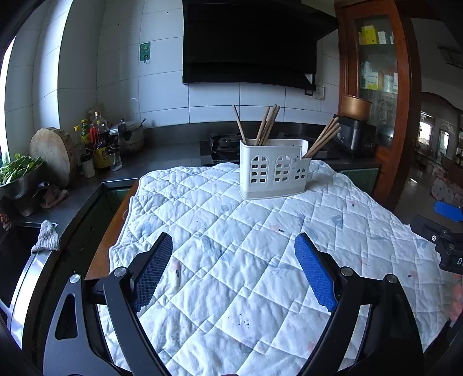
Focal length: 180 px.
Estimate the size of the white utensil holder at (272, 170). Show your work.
True size ≈ 15.6 cm
Opposite edges: (275, 139), (275, 197)
Size in pixels = 197 − 139 = 58 px
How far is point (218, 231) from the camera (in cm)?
35.2
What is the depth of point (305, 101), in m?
1.145
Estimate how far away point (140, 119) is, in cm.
99.1
